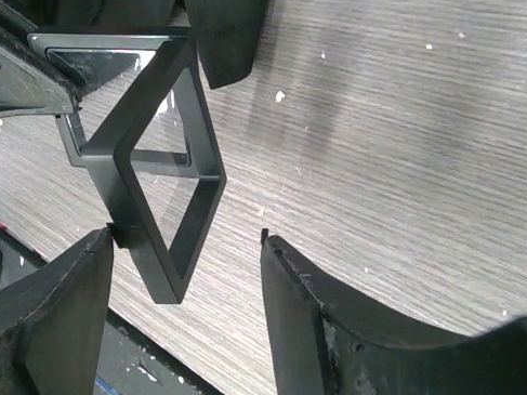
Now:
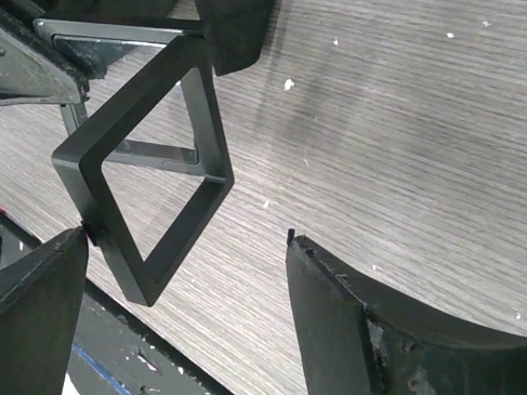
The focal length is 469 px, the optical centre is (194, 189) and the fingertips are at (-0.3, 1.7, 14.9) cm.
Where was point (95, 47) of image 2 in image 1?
[87, 57]
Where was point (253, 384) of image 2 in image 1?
[252, 391]
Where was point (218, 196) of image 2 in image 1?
[214, 198]
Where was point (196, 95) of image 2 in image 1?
[187, 96]
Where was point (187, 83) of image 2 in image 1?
[179, 85]
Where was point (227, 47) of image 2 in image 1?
[220, 61]
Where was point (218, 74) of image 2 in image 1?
[210, 85]
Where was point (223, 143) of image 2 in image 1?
[216, 147]
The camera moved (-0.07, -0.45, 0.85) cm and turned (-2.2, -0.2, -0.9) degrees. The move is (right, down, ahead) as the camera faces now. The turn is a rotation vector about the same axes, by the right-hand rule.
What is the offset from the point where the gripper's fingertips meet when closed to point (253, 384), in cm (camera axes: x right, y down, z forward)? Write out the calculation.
In image 1: (252, 391)
Lens distortion: small
Without the rotation = (252, 391) rotated by (2.2, 0.2, 0.9) degrees = (250, 371)
Disparity in y = 371 - 384 = -13 px
Pixels from centre = 371 - 189 = 182 px
Depth = (focal length * move down - pixels from centre * move ahead) / disparity = (469 * (-0.45) - 182 * 0.85) / (-13) = (-211.05 - 154.7) / (-13) = -365.75 / (-13) = 28.1 cm
Right of the camera = (x - centre x) * depth / focal length = (253 - 194) * 28.1 / 469 = 3.5 cm
Down from the camera = (y - centre y) * depth / focal length = (384 - 189) * 28.1 / 469 = 11.7 cm
From the fingertips = (right, down, depth) - fingertips = (3.5, 11.7, 28.1) - (-0.3, 1.7, 14.9) = (3.8, 10.0, 13.2) cm
Would closing now pinch that exact spot? no
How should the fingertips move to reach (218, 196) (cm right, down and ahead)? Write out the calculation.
In image 1: (214, 198)
Lens distortion: small, but the point shifts too little to triangulate reliably
Estimated depth ≈ 19.0 cm
Right of the camera = (x - centre x) * depth / focal length = (218 - 194) * 19.0 / 469 = 1.0 cm
Down from the camera = (y - centre y) * depth / focal length = (196 - 189) * 19.0 / 469 = 0.3 cm
From the fingertips = (right, down, depth) - fingertips = (1.0, 0.3, 19.0) - (-0.3, 1.7, 14.9) = (1.3, -1.4, 4.1) cm
Would closing now pinch that exact spot? no
